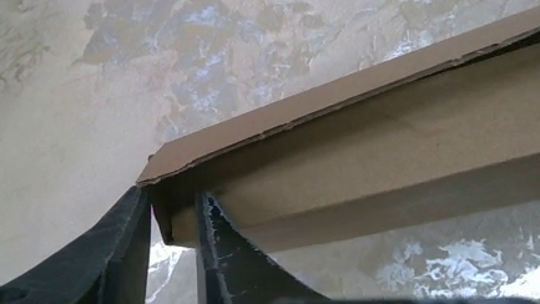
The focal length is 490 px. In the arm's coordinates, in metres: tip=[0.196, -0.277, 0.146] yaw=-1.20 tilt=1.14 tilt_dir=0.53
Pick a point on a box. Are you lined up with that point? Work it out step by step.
Box: pixel (470, 122)
Going straight down, the gripper lands at: (181, 202)
Offset right in the picture ≈ 0.084 m
Offset up in the picture ≈ 0.017 m
Picture right, in the arm's axes = (cos(yaw), sin(yaw)) = (cos(-1.20), sin(-1.20)) = (0.362, -0.932)
Picture up, in the arm's axes = (-sin(yaw), cos(yaw)) = (0.932, 0.362)
Move = offset right * picture right + offset up * picture up = 0.084 * (0.362, -0.932) + 0.017 * (0.932, 0.362) = (0.046, -0.072) m
Goal = tip + move = (0.196, -0.277) + (0.046, -0.072) = (0.242, -0.349) m
Length of the move = sqrt(0.046^2 + (-0.072)^2) = 0.085 m
Lined up (within 0.02 m)? 0.085 >= 0.02, so no
